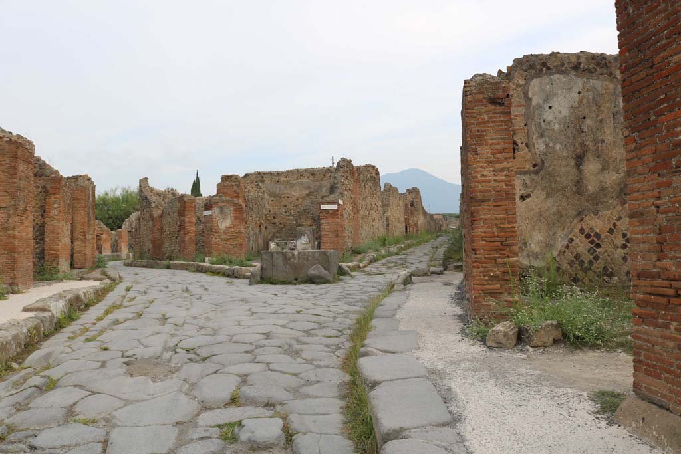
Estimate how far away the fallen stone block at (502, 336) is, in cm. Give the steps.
Edge pixels: (486, 335), (518, 335)
Real span ≈ 25.1 cm
Span in pixels = 518 − 486 = 32 px
Focal length ≈ 450 px
Depth = focal length × real span ÷ span in pixels = 450 × 25.1 ÷ 32 = 353.0 cm
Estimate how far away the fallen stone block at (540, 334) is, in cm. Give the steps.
Edge pixels: (519, 339), (562, 330)
Real span ≈ 32.8 cm
Span in pixels = √((562 − 519)² + (339 − 330)²) = 44 px
Depth = focal length × real span ÷ span in pixels = 450 × 32.8 ÷ 44 = 335.5 cm
